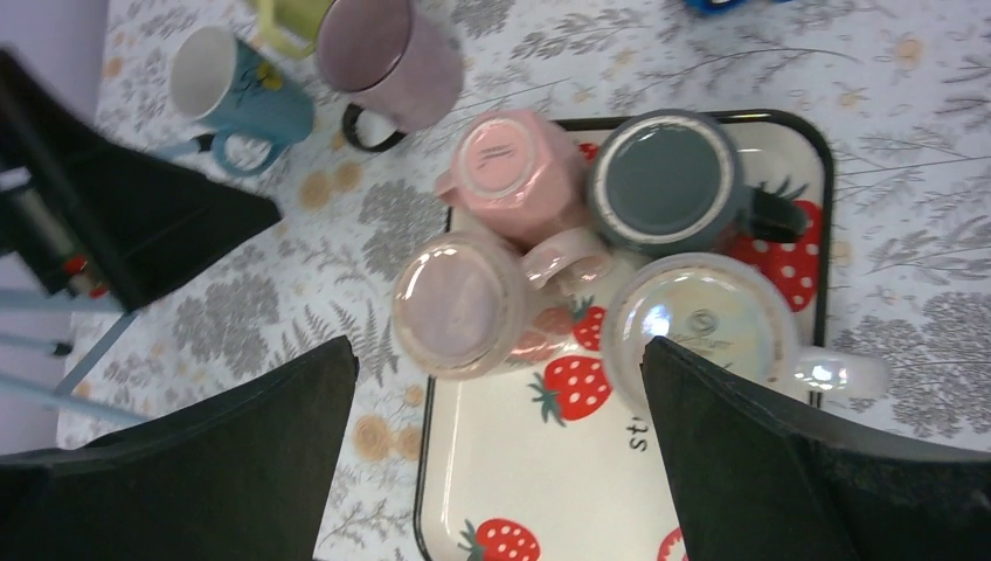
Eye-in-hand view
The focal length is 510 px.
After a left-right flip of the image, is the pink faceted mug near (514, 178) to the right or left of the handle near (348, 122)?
Left.
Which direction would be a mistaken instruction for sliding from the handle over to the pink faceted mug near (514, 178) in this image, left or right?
Left.
